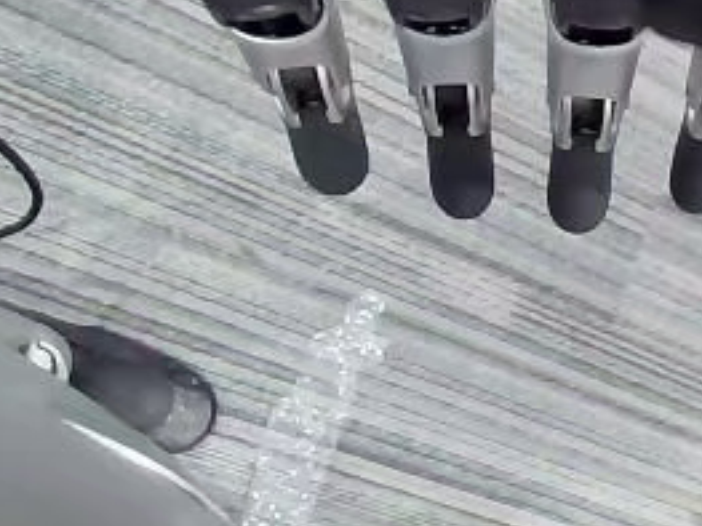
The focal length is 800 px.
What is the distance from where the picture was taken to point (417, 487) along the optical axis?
0.593 meters

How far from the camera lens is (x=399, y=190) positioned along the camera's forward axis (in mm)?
591

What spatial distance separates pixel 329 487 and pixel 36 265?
0.770 ft

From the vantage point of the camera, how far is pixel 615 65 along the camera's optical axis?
0.141m

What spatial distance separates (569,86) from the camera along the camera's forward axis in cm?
15.1

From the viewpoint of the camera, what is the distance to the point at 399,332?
591mm

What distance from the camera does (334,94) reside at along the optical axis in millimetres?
152

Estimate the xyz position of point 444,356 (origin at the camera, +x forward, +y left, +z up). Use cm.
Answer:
(59.5, -6.9, -6.9)

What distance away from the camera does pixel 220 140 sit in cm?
57.8

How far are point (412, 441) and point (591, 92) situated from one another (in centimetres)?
47.2

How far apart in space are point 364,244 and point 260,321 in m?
0.088

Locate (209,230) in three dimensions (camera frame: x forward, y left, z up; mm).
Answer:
(577, 89, 21)

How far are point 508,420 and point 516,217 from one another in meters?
0.154

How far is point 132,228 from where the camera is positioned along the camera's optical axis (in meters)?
0.572

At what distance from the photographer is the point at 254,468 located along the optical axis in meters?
0.581

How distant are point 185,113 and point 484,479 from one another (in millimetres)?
330

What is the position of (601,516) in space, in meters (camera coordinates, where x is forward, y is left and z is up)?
(0.606, -0.195, -0.201)

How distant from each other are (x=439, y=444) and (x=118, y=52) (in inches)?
13.31
